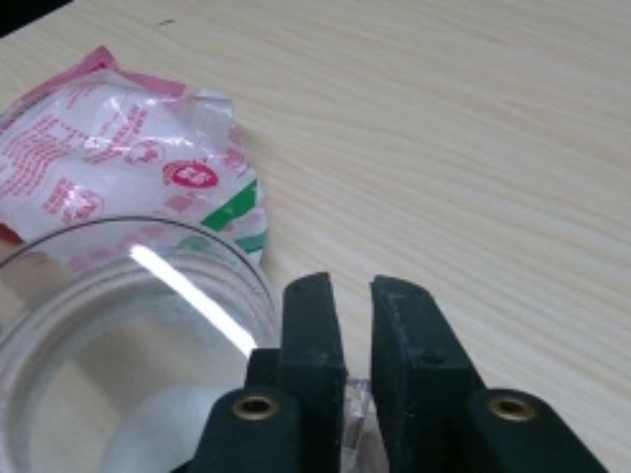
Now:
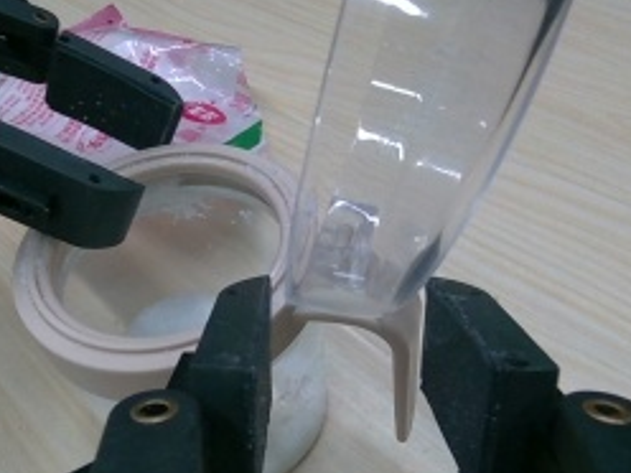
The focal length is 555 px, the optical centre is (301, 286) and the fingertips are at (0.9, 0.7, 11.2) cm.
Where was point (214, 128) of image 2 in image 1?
[206, 192]
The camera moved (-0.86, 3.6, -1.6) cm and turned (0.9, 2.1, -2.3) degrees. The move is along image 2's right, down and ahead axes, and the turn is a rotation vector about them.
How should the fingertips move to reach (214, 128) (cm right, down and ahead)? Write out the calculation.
In image 1: (206, 192)
Lens distortion: small
Corrected for the turn = (206, 192) rotated by (-0.9, -2.1, 2.3) degrees = (189, 196)
Parallax in y = 196 - 128 = 68 px
Pixels from centre = 196 - 286 = -90 px
Depth = (focal length × move down - pixels from centre × move ahead) / parallax = (555 × 3.6 - (-90) × (-1.6)) / 68 = (1998 - 144) / 68 = 1854 / 68 = 27.3 cm
Right of the camera = (x - centre x) × depth / focal length = (214 - 301) × 27.3 / 555 = -4.3 cm
Down from the camera = (y - centre y) × depth / focal length = (128 - 286) × 27.3 / 555 = -7.8 cm
Offset = (right, down, depth) - fingertips = (-4.3, -7.8, 27.3) - (0.9, 0.7, 11.2) = (-5.2, -8.5, 16.1) cm
Would the fingertips close on that exact spot? no
